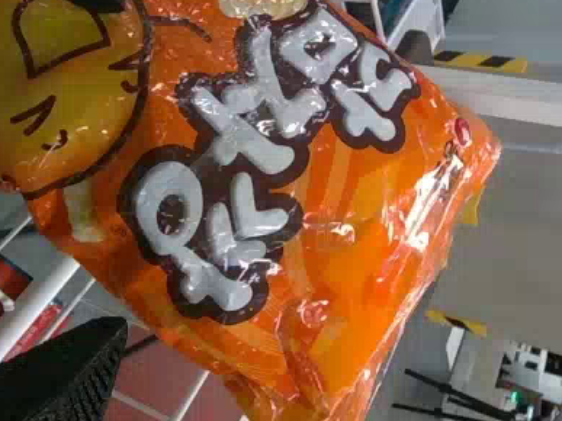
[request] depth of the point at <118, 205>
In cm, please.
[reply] 17.9 centimetres
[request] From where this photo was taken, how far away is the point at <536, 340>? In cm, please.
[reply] 193.5 centimetres
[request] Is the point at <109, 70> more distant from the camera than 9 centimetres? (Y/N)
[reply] Y
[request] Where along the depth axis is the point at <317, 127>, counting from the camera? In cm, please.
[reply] 18.9 centimetres
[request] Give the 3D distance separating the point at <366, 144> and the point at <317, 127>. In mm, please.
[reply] 18 millimetres
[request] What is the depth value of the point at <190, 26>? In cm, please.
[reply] 18.7 centimetres
